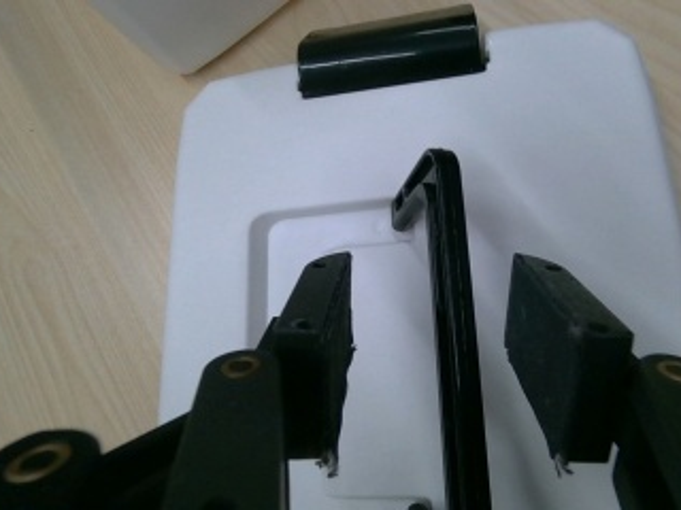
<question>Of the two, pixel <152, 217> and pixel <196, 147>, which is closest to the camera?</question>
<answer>Going with pixel <196, 147>.</answer>
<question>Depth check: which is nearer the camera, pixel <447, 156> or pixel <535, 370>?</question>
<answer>Should be pixel <535, 370>.</answer>
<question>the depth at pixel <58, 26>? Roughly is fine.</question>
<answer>Its depth is about 261 millimetres.</answer>
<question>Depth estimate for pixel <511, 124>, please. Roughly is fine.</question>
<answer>Maybe 153 millimetres.</answer>
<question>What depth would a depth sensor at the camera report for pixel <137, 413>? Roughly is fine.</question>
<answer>It's about 196 millimetres away.</answer>
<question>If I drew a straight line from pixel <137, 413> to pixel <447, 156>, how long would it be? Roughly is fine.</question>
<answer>Roughly 163 millimetres in a straight line.</answer>
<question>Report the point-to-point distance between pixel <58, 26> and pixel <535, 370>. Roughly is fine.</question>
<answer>That's roughly 295 millimetres.</answer>
